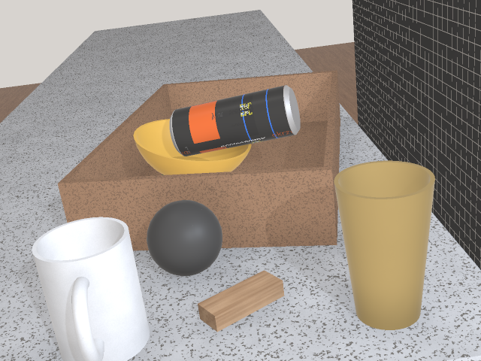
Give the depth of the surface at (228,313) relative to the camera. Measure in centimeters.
47.1 cm
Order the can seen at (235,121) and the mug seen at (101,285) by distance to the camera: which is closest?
the mug
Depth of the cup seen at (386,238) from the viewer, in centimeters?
41.1 cm
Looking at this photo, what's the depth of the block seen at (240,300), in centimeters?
47.9 cm
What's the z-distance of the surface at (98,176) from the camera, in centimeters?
66.8 cm
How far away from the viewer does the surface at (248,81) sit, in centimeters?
90.7 cm
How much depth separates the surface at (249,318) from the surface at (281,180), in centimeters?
7.4 cm
